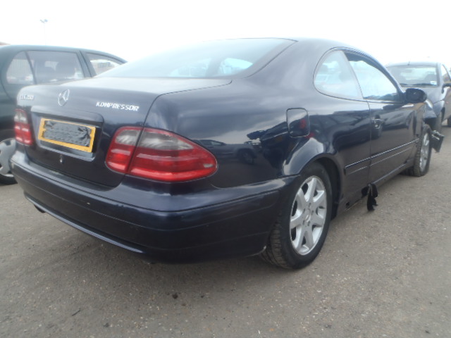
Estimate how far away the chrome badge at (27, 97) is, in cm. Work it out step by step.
Edges: (19, 96), (34, 96)
Physical size ~ 8.1 cm
Size in pixels = 34 - 19 = 15 px
Focal length ~ 360 px
Distance from the camera = focal length * physical size / size in pixels = 360 * 8.1 / 15 = 194.4 cm
